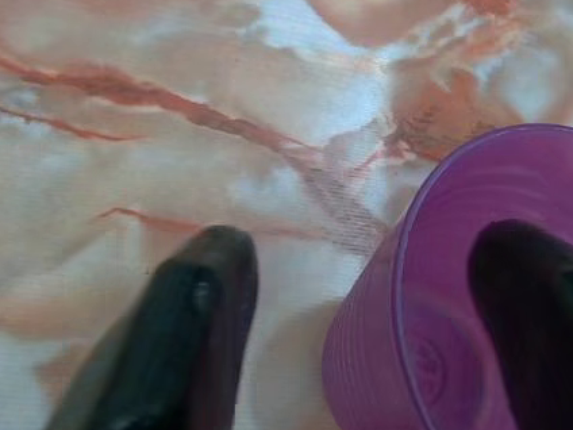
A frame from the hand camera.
**Question:** The spot at pixel [57, 375] and the spot at pixel [307, 93]: distance? Measure in mm. Roughly is fine.
**Answer:** About 119 millimeters.

**Question:** depth from camera for the spot at pixel [307, 93]
Measure in mm. Roughly is fine.
**Answer:** About 197 millimeters.

**Question:** Compare the depth of the spot at pixel [250, 304] and the spot at pixel [76, 121]. Which is farther?
**Answer:** The spot at pixel [76, 121].

**Question:** I want to know how far the spot at pixel [57, 375] is from the camera. Measure in mm. Roughly is fine.
**Answer:** About 141 millimeters.

